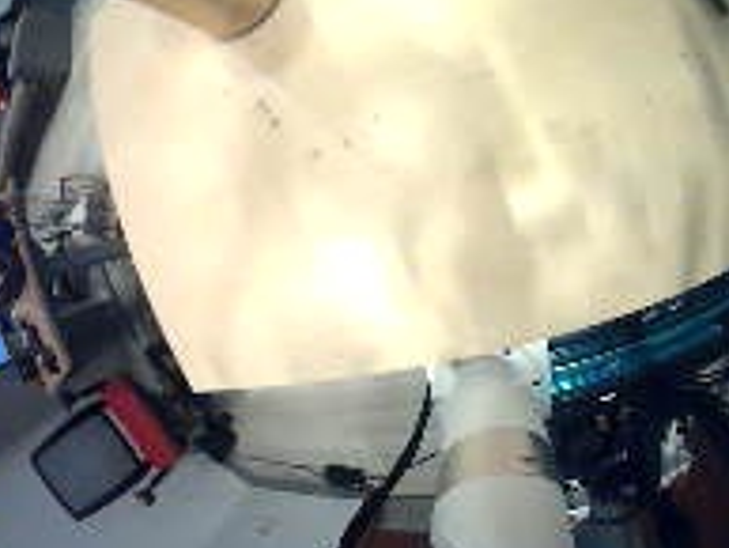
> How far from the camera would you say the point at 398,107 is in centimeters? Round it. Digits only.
22
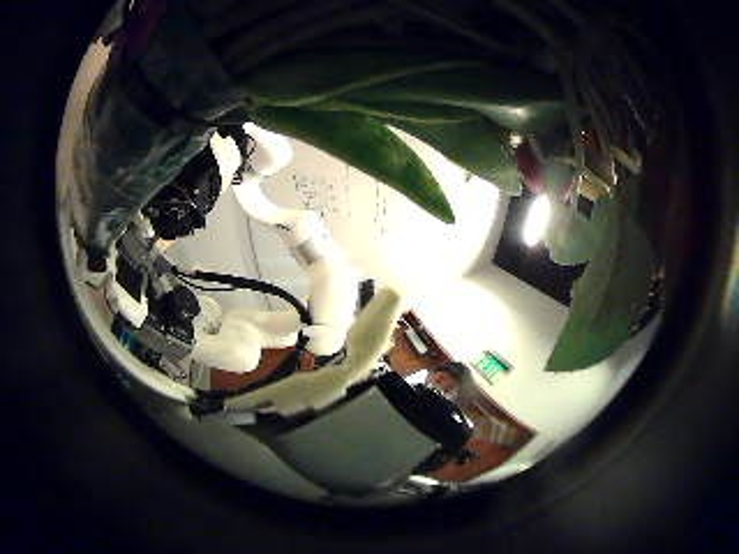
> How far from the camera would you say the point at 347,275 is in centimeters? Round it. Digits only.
28
